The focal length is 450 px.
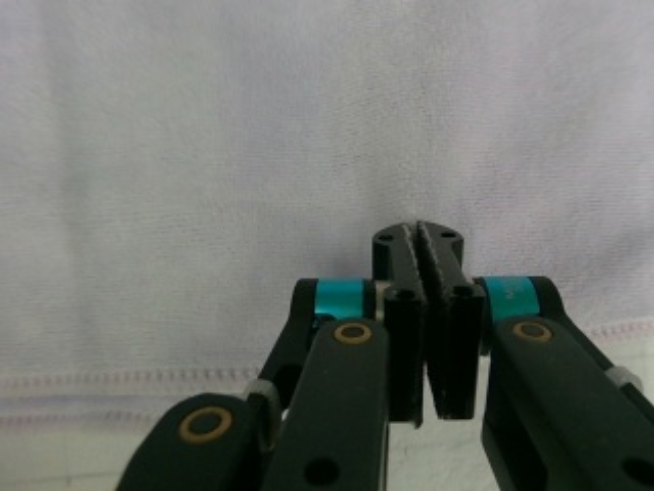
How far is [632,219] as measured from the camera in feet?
0.390

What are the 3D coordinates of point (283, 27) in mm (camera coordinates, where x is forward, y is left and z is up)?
(123, 12, 60)

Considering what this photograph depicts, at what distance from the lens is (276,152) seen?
12.4cm

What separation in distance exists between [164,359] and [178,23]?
0.092 metres

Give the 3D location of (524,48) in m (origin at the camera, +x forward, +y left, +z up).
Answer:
(0.119, -0.055, 0.055)

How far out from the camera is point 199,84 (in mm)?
124

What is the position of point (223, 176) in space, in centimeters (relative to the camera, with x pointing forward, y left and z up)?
(12.5, 2.8, 1.9)

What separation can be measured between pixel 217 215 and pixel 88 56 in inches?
2.18

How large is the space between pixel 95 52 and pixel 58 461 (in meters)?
0.113

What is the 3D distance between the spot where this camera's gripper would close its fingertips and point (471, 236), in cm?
2.5

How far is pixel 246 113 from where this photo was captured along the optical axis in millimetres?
124

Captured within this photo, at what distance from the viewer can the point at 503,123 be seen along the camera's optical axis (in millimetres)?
120

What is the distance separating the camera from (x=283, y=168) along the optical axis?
0.406 ft

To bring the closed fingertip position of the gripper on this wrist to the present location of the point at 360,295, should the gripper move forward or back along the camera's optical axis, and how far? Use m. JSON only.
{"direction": "back", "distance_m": 0.025}

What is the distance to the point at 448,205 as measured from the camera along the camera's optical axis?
0.398ft

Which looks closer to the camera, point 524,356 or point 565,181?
point 524,356

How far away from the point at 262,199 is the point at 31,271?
0.066m

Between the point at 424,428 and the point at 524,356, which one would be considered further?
the point at 424,428

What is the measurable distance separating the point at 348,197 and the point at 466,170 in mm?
34

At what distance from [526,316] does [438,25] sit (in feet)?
0.284

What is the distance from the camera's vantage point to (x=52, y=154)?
5.02 inches

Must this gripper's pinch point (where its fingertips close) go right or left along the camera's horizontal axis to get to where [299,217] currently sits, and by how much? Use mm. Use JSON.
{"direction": "left", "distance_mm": 26}

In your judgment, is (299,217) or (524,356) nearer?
(524,356)

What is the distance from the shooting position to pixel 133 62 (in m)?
0.125

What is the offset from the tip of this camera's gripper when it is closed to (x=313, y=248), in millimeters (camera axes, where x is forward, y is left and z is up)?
(13, 23, 6)
